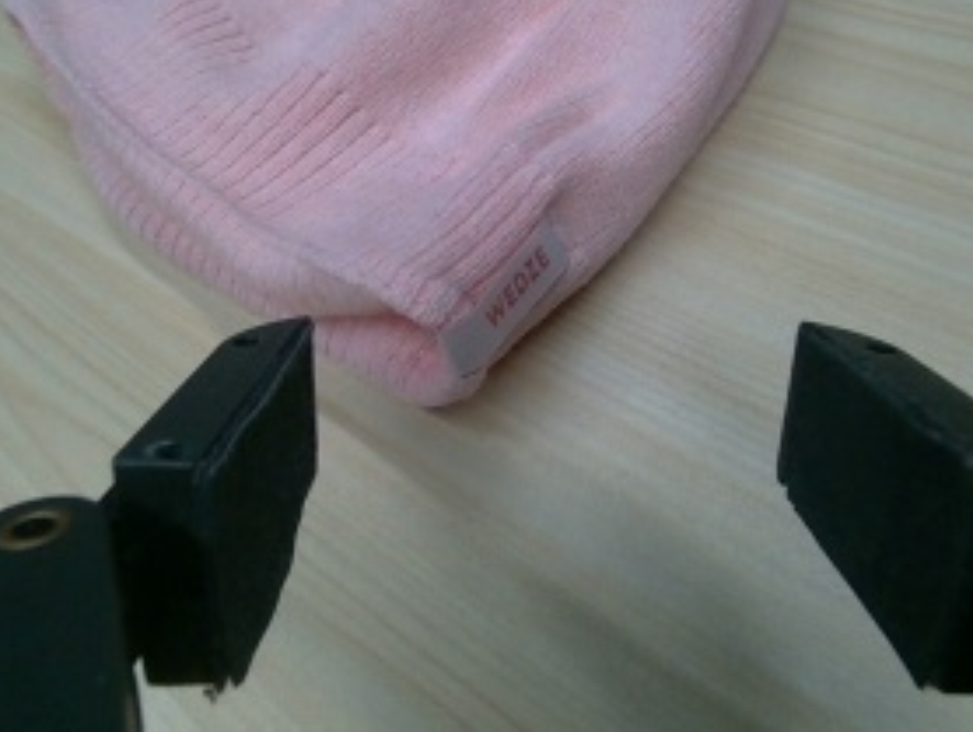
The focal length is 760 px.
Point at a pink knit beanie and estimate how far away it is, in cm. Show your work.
Location: (397, 85)
Edges: (78, 148), (698, 148)
Size in pixels = 698 − 78 = 620 px
Physical size ≈ 15.2 cm
Distance from the camera = focal length × physical size / size in pixels = 760 × 15.2 / 620 = 18.6 cm
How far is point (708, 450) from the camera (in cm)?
14.0
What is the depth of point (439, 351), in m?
0.141
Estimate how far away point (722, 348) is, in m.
0.151
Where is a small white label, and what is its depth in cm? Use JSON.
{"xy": [477, 334], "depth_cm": 13.2}
